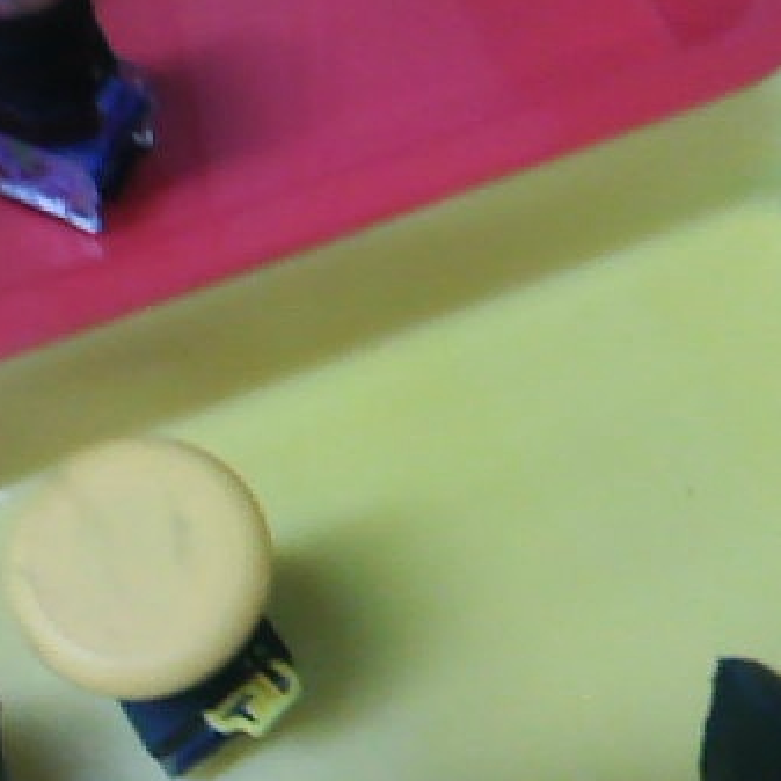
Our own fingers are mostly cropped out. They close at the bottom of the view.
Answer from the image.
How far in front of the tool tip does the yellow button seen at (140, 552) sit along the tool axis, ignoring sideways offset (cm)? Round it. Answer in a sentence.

For the fingertips to be even with the yellow button seen at (140, 552), the arm must advance 5 cm.

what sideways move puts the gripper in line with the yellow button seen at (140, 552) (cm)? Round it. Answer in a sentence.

The horizontal offset in the image from the tool tip to the yellow button seen at (140, 552) is 3 cm left.

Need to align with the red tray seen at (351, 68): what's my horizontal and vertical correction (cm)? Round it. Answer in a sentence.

Getting the TCP in line with the red tray seen at (351, 68) takes 0 cm left and 6 cm up.

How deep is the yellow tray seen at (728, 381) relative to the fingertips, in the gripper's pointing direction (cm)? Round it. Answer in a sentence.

The axial distance from the jaws to the yellow tray seen at (728, 381) is 15 cm.

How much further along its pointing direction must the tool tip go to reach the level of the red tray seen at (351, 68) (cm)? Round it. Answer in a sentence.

The gripper's remaining advance to be level with the red tray seen at (351, 68) is 21 cm.

